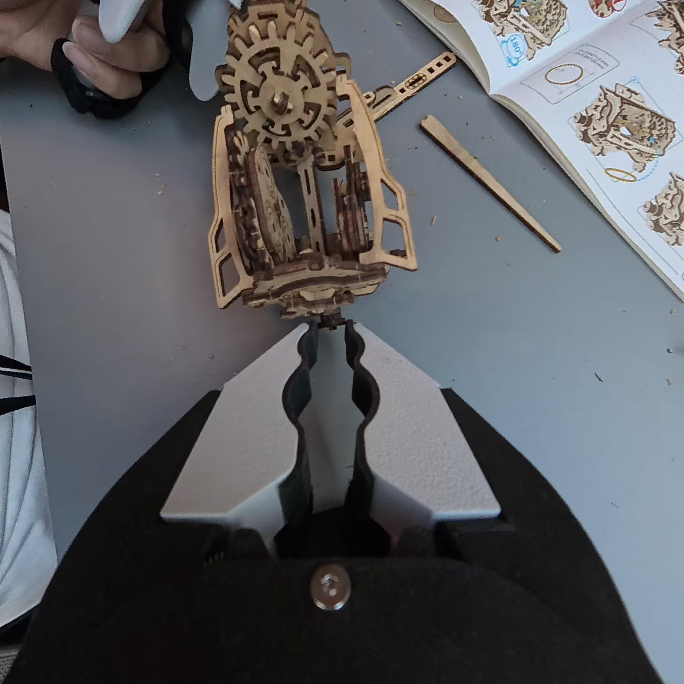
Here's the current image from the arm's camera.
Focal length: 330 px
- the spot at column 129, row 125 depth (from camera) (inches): 8
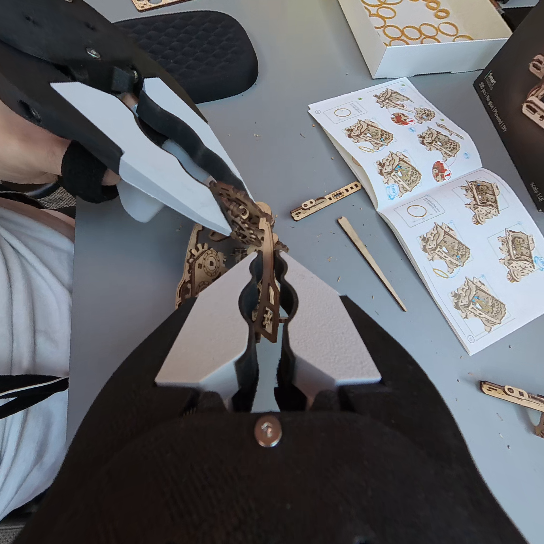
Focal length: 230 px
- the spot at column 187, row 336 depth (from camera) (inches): 3
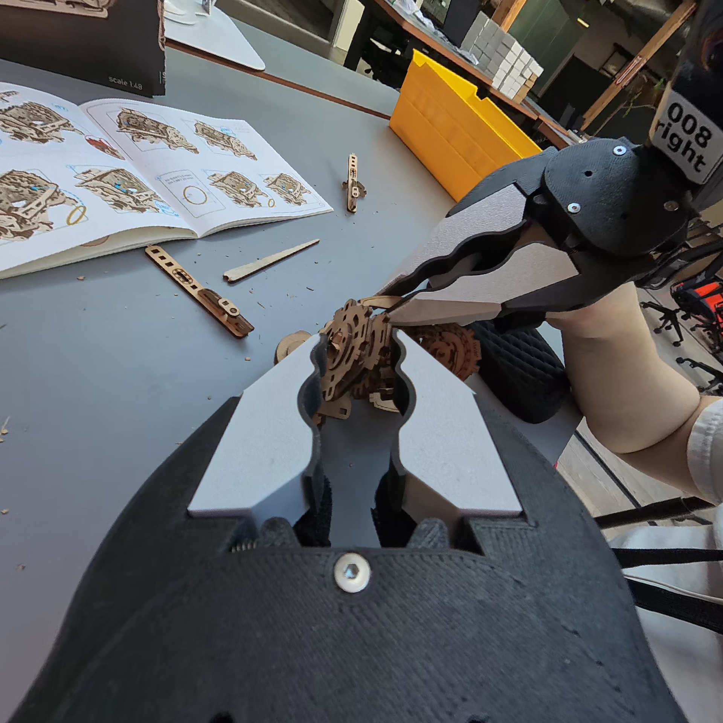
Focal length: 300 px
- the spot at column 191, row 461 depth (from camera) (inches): 3
